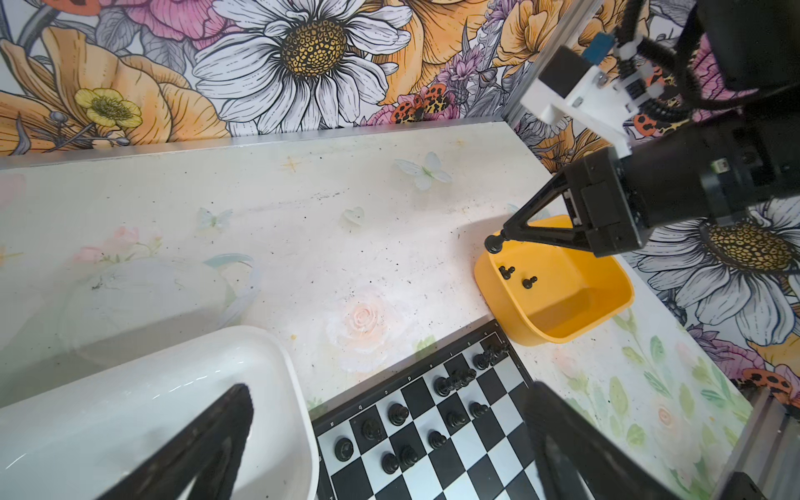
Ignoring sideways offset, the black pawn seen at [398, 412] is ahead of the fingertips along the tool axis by 126 mm.
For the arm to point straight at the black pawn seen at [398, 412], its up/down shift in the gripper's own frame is 194 mm down.
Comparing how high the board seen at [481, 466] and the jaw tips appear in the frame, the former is lower.
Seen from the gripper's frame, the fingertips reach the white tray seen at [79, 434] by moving 266 mm left, 161 mm down and 88 mm forward.
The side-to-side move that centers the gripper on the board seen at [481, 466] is 101 mm right.
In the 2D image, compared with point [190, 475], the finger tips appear higher.
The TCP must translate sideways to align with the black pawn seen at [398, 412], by 11 mm right.
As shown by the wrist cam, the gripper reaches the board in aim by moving down.
